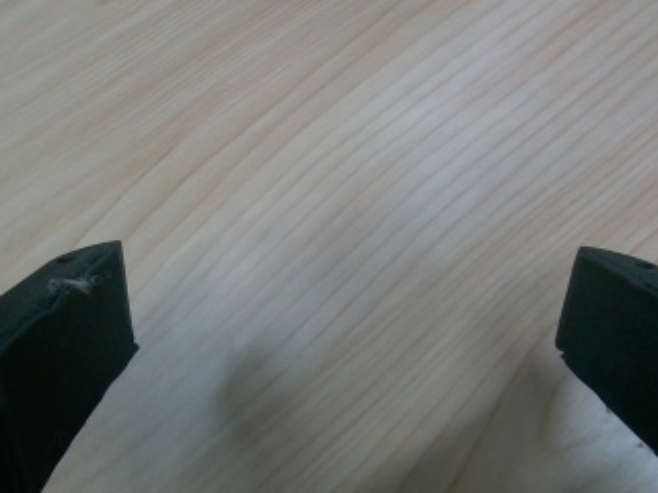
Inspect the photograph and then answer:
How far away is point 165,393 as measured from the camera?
0.115m

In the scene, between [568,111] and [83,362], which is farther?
[568,111]

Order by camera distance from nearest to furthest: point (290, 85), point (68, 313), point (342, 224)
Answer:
point (68, 313)
point (342, 224)
point (290, 85)

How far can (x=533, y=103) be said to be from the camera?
0.447 feet

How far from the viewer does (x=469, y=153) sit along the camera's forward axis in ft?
0.434

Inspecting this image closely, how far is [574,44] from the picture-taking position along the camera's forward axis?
143 mm

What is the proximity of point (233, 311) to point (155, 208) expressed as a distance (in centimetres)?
4.5

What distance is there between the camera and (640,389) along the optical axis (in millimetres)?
74

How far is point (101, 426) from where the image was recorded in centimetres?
11.4

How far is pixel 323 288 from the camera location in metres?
0.122

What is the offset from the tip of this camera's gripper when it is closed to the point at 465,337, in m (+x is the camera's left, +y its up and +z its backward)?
(-0.031, -0.015, 0.003)

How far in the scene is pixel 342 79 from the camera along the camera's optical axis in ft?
0.493

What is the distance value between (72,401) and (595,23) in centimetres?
17.4

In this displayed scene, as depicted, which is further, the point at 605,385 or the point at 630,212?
the point at 630,212

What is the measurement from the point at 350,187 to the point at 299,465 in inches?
2.98

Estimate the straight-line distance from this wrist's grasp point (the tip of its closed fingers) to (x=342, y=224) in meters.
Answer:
0.020

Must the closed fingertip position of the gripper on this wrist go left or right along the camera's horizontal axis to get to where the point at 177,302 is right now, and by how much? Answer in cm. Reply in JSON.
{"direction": "left", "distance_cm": 4.6}

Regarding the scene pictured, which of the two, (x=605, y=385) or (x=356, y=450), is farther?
(x=356, y=450)

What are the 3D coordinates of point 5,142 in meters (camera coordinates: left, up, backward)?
(0.122, 0.039, -0.160)

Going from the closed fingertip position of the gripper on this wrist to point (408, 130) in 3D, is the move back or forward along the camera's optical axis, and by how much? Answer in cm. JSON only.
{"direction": "forward", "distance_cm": 2.5}

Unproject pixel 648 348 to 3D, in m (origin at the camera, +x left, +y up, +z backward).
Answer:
(-0.050, -0.016, -0.072)

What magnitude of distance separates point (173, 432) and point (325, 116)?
0.339 feet

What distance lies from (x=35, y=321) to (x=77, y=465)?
0.072 m

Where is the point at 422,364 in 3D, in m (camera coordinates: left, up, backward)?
(-0.023, -0.029, -0.110)

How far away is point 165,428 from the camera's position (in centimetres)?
11.2

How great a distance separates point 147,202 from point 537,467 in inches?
5.03

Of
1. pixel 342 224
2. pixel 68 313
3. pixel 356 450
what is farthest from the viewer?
pixel 342 224
